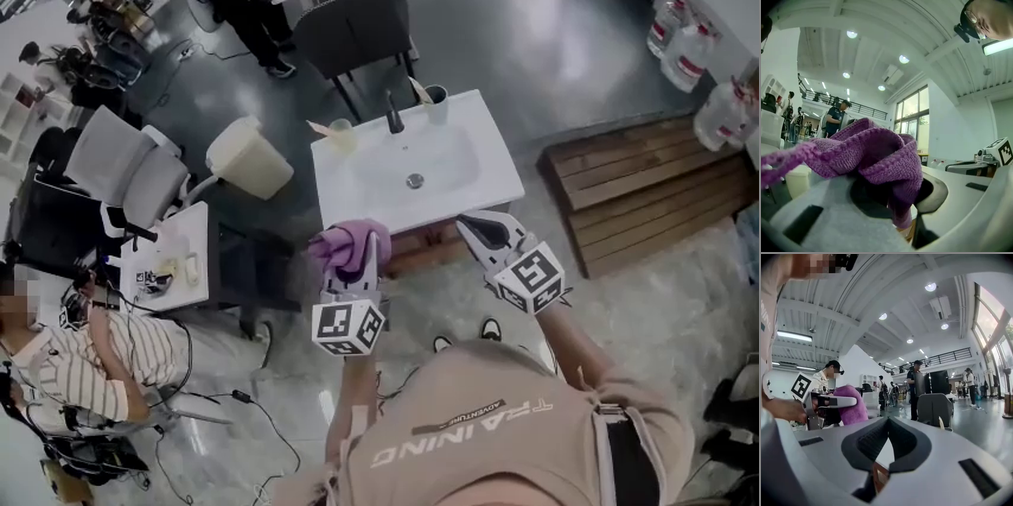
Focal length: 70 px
Seen from the camera, of the surface at column 925, row 85 and the surface at column 930, row 115 the further one is the surface at column 925, row 85.
Seen from the camera, the surface at column 914, row 67 lies at a depth of 345 centimeters.
Measured from the camera, the farther of the surface at column 906, row 71 and the surface at column 911, row 88 is the surface at column 911, row 88.
The photo places the surface at column 911, row 115 at a depth of 437 centimeters.
The Euclidean distance from the surface at column 911, row 88 to the surface at column 914, row 67 measures 146 centimeters.
The surface at column 877, row 59 sits 367 centimeters from the camera.
